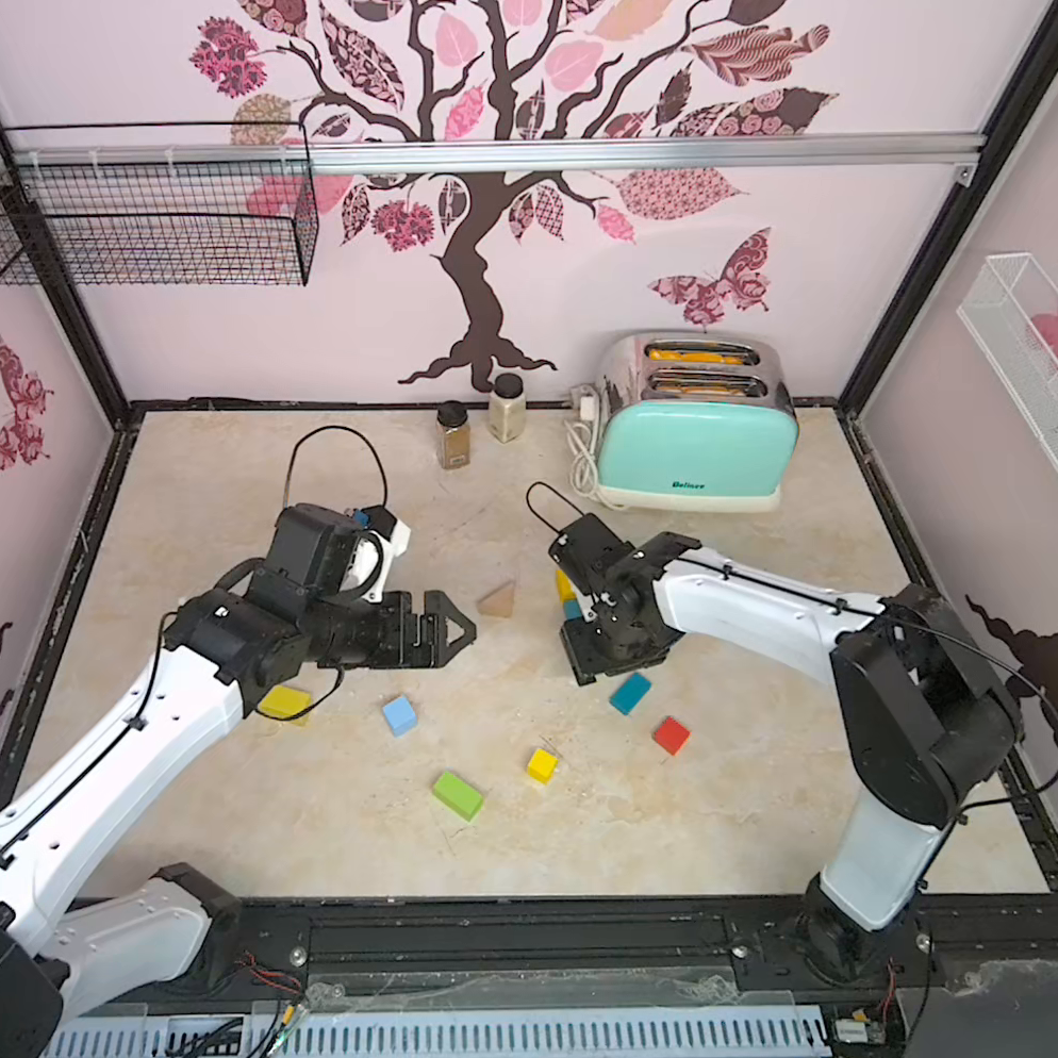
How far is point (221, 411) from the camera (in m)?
1.250
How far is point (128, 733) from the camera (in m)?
0.475
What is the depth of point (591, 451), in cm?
107.1
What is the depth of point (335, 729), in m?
0.909
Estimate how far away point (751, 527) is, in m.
1.086
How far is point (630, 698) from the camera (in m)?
0.926
